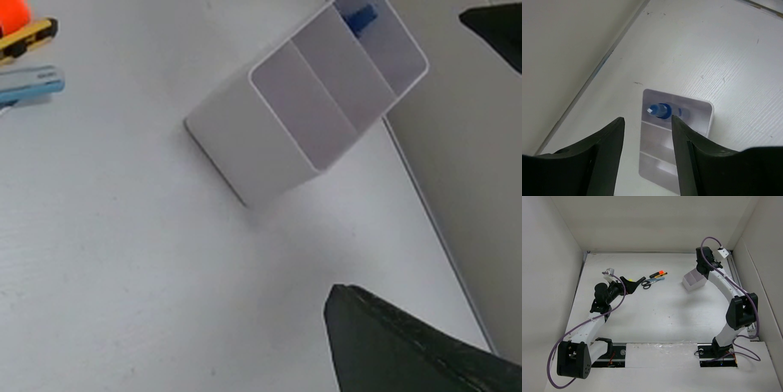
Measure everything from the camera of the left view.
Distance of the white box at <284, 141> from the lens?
500 millimetres

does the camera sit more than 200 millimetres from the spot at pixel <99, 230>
yes

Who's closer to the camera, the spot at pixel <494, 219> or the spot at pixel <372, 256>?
the spot at pixel <372, 256>

